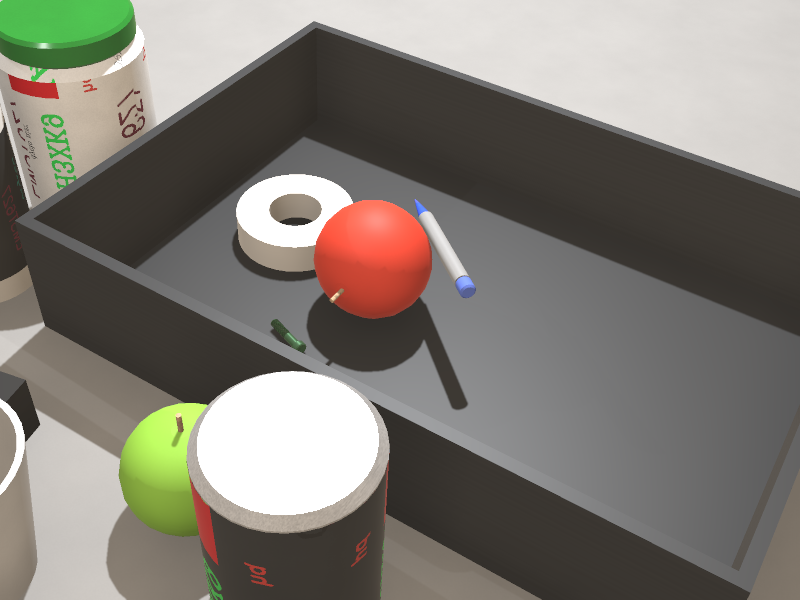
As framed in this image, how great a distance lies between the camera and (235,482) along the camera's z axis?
34.3 cm

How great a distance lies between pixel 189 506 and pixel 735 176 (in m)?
0.346

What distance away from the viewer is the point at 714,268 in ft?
1.952

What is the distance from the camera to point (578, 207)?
0.623 m

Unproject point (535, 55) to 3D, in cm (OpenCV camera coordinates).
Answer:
(10.9, -19.7, 79.0)

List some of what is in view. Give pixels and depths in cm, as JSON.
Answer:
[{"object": "pen", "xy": [445, 252], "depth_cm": 51.8}, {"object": "bolt", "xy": [288, 336], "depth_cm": 53.6}]

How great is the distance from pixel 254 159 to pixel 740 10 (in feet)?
1.564

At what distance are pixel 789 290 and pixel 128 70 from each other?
0.396 metres

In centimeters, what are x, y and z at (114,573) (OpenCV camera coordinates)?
(-12.7, 12.2, 43.7)

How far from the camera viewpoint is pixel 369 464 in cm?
35.1

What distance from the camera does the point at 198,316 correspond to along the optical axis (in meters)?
0.454

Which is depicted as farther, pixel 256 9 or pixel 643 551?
pixel 256 9

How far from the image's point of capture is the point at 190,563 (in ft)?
1.452

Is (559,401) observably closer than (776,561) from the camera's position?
No

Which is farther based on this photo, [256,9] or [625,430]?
[256,9]

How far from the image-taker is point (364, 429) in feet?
1.189

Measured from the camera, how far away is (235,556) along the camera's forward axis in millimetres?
352

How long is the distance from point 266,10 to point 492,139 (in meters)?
0.296
